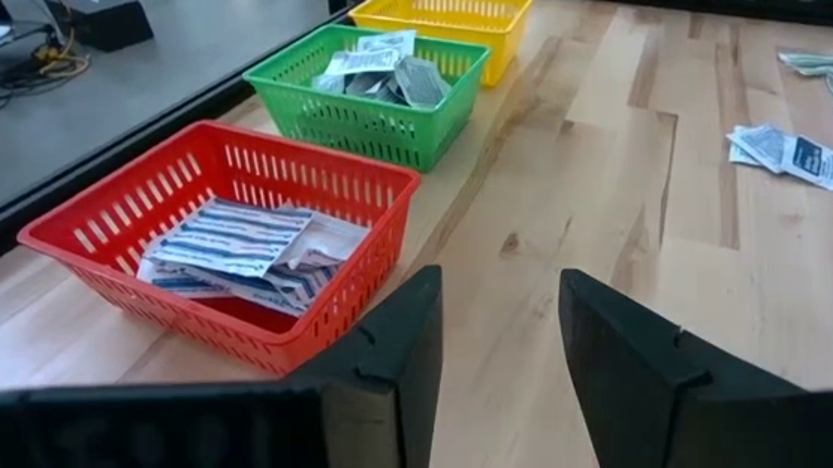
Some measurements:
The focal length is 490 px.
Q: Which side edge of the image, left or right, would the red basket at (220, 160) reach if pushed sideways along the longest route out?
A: Right.
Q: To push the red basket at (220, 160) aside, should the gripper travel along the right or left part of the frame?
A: Left.
